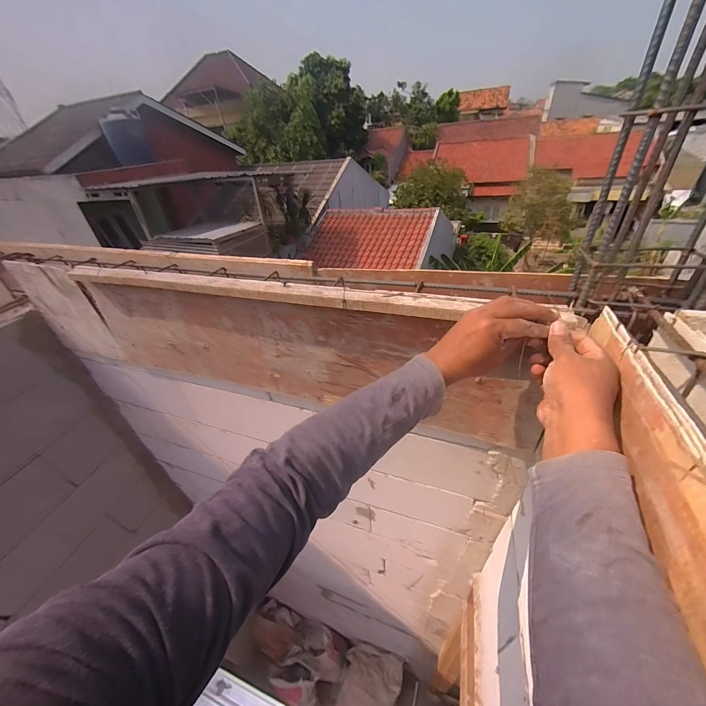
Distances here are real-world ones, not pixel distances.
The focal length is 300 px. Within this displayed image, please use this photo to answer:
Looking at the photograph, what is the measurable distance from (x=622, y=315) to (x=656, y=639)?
368 mm

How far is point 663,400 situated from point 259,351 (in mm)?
663

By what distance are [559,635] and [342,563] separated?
4.604 ft

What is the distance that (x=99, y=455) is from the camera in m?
1.174

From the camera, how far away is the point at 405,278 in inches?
23.40

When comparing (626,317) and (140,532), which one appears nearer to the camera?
(626,317)

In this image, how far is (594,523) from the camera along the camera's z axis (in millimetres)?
242

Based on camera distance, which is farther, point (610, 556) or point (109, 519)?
point (109, 519)

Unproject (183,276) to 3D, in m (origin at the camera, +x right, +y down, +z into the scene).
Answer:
(-0.368, -0.166, 0.653)

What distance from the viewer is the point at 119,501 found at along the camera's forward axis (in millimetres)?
1286

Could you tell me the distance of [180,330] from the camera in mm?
778

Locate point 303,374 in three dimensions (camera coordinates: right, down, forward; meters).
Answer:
(-0.113, 0.048, 0.686)

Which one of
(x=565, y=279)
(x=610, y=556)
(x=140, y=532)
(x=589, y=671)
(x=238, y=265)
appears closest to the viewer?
(x=589, y=671)

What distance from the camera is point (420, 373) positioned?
0.386m

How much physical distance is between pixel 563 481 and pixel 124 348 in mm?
1112

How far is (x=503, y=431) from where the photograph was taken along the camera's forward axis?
59.0 centimetres

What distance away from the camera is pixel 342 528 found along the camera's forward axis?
132.1 centimetres

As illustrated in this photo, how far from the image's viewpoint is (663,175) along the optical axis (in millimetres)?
331

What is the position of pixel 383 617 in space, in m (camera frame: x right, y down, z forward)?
(0.171, 1.488, 1.689)

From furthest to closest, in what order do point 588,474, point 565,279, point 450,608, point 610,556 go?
1. point 450,608
2. point 565,279
3. point 588,474
4. point 610,556

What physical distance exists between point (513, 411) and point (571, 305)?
0.702ft

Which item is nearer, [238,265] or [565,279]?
[565,279]

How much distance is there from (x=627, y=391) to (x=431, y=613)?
1.443m
